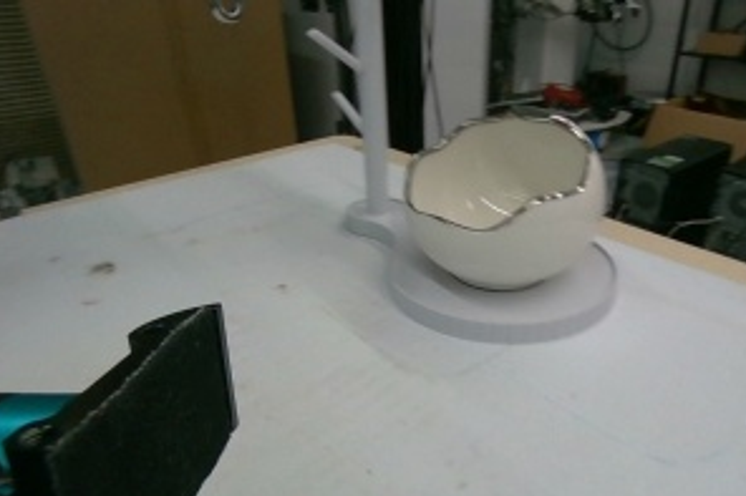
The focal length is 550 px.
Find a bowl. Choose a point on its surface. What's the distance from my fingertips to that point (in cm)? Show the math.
Where the fingertips would meet: at (476, 333), depth ≈ 11.2 cm
Bowl: at (505, 195), depth ≈ 41.9 cm
Ahead = object depth - fingertip depth = 41.9 - 11.2 = 30.7 cm
Right of the fingertips ≈ 4.6 cm
Down from the fingertips ≈ -8.8 cm
Distance = √(ahead² + right² + down²) = √(30.7² + 4.6² + (-8.8)²) = 32.3 cm
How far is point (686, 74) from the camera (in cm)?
314.2
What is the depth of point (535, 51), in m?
3.115
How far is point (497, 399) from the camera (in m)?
0.301
